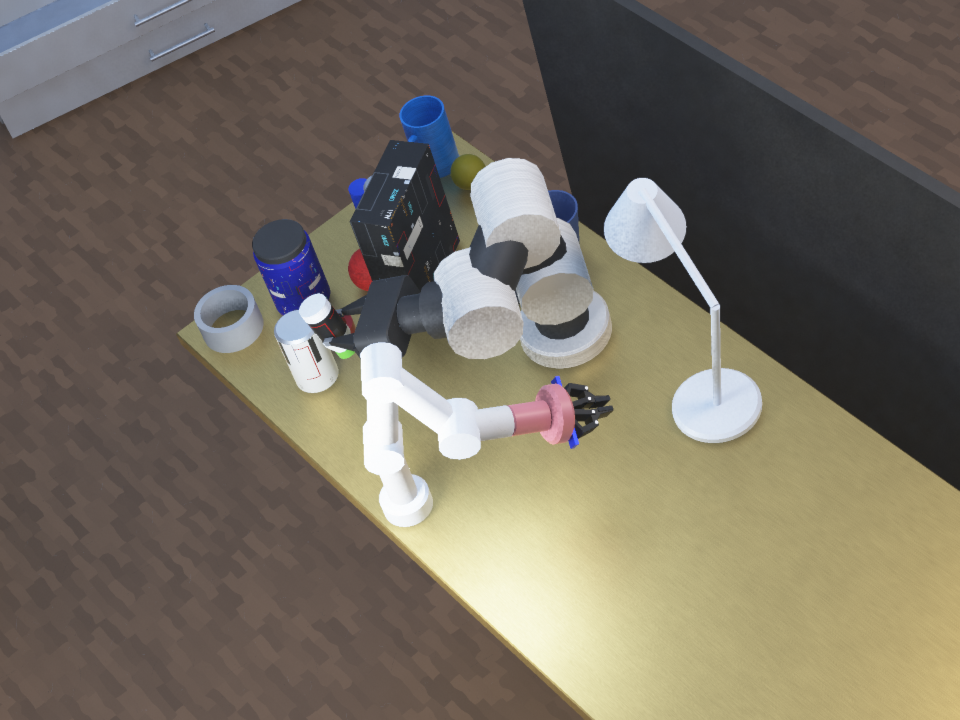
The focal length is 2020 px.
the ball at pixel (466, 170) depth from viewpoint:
315cm
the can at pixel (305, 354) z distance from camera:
292cm
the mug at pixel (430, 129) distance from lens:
314cm
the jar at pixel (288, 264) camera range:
300cm
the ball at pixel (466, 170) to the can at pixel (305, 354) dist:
43cm
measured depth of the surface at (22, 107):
455cm
